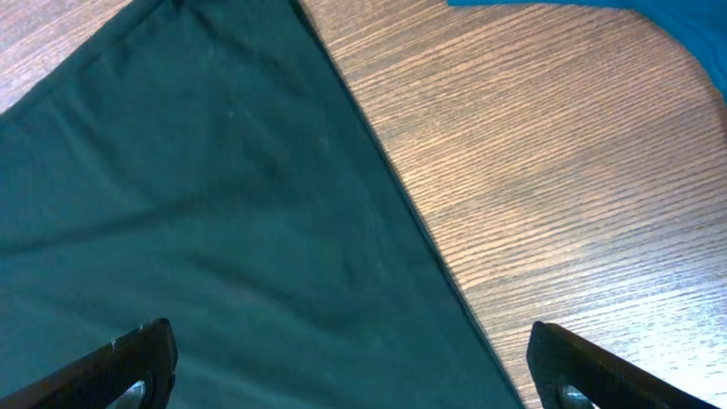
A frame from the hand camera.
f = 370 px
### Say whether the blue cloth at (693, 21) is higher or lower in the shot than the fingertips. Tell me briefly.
In the shot, the blue cloth at (693, 21) appears higher than the fingertips.

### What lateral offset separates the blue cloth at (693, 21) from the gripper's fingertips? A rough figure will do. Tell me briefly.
16 cm right or so.

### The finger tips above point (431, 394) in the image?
Yes.

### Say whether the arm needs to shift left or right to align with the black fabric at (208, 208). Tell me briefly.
Left, that's it.

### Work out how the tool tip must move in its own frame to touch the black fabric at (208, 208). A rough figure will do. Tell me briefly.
Move 10 cm left, 4 cm down and 16 cm forward.

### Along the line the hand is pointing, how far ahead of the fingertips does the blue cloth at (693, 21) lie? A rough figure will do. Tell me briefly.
13 cm or so.

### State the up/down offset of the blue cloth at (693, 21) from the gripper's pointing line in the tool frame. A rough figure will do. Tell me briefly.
8 cm up in the wrist view.

